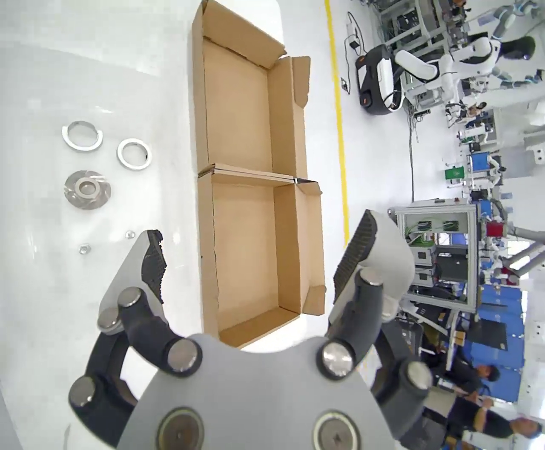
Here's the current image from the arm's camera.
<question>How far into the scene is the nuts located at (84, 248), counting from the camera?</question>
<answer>0.29 metres</answer>
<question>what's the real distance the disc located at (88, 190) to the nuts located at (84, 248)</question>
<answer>0.08 metres</answer>
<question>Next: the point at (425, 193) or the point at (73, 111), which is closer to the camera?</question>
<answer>the point at (73, 111)</answer>
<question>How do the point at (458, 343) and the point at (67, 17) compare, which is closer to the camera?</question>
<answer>the point at (67, 17)</answer>
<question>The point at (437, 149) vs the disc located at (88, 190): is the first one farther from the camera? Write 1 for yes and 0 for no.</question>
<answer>1</answer>
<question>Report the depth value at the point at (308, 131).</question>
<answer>1.77 metres</answer>
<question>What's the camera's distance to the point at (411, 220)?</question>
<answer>2.70 metres</answer>
